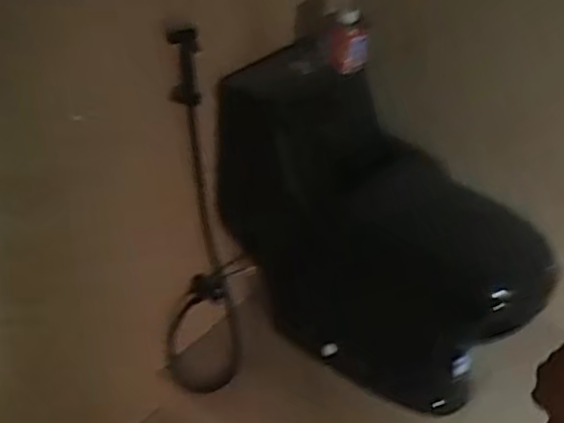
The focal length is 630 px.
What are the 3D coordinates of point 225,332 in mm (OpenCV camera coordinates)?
(-134, 288, 1494)

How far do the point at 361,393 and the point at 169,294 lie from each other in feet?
1.595

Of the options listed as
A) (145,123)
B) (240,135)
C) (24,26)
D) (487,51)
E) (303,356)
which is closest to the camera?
(24,26)

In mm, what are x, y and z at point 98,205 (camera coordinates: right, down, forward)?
(-378, -13, 1281)

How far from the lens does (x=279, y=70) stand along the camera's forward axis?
4.088ft

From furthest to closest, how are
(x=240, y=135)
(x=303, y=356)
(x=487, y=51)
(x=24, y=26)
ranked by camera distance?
(x=487, y=51)
(x=303, y=356)
(x=240, y=135)
(x=24, y=26)

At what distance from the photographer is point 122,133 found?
1.152 meters

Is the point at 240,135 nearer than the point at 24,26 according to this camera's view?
No

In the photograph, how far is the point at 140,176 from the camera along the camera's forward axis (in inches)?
49.46

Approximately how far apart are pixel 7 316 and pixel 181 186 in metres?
0.447

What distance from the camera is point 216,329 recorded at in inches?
58.37

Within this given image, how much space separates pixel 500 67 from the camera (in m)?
1.657

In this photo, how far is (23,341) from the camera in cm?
107.3

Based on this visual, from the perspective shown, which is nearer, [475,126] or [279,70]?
[279,70]

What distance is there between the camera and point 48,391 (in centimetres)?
113.9

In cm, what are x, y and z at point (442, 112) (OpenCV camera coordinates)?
(40.3, -24.9, 160.3)

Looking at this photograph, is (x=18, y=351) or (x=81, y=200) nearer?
(x=18, y=351)

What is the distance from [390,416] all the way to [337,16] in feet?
2.754

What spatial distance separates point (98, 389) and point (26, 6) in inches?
28.20

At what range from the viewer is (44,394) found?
1.133 meters

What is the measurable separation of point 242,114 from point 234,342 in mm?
563

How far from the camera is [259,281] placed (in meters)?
1.515

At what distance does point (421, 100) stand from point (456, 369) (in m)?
0.638
